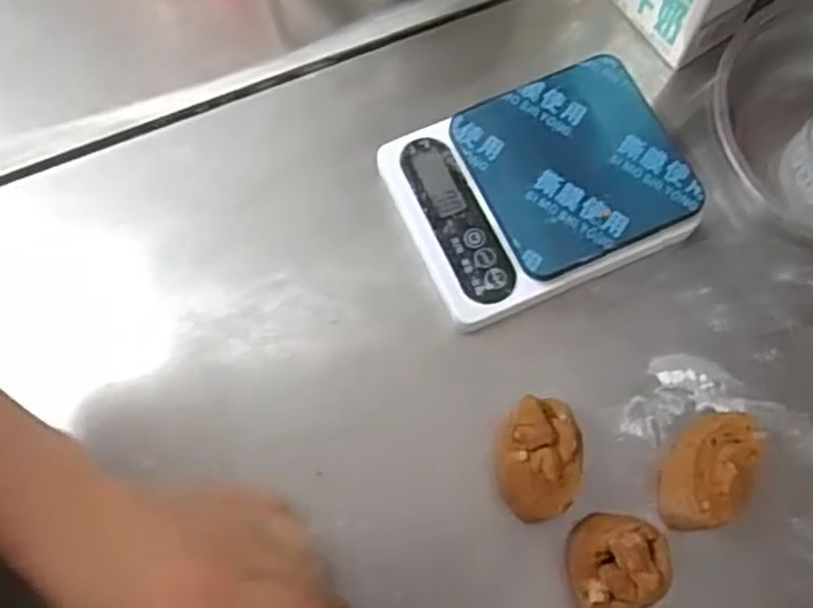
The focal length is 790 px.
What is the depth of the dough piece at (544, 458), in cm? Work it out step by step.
Endpoints: (531, 394), (531, 523)
Actual size ≈ 7.2 cm
Size in pixels = 523 − 394 = 129 px
Depth = focal length × actual size ÷ size in pixels = 790 × 7.2 ÷ 129 = 44.1 cm
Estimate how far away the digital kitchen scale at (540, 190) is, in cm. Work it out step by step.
Endpoints: (415, 245), (669, 135)
Actual size ≈ 17.4 cm
Size in pixels = √((669 − 415)² + (245 − 135)²) = 277 px
Depth = focal length × actual size ÷ size in pixels = 790 × 17.4 ÷ 277 = 49.6 cm
